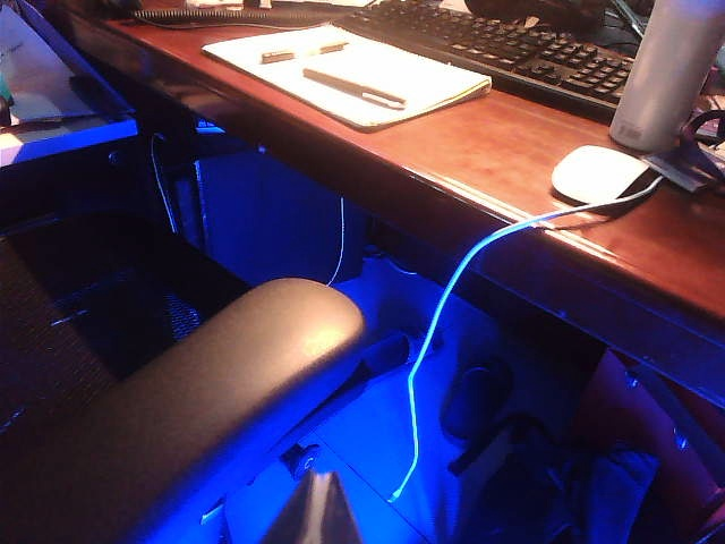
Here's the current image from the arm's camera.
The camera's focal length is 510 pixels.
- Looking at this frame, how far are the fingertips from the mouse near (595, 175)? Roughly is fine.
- approx. 17in
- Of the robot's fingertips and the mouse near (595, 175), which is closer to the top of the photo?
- the mouse near (595, 175)
